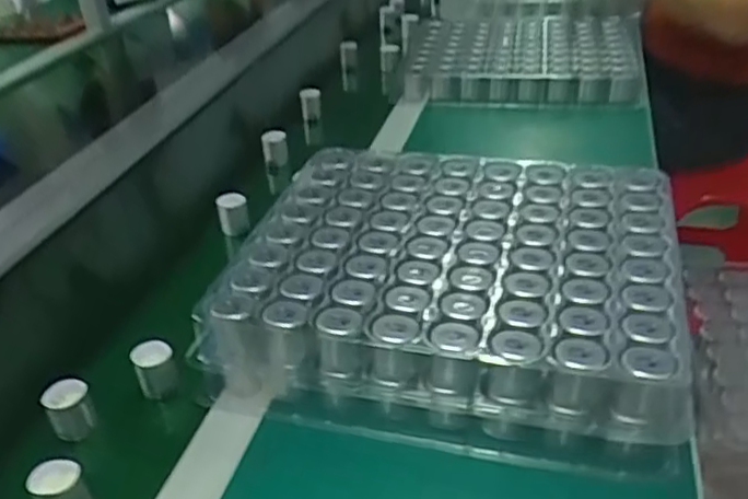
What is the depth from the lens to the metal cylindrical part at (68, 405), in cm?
52.5
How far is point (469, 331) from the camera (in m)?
0.548
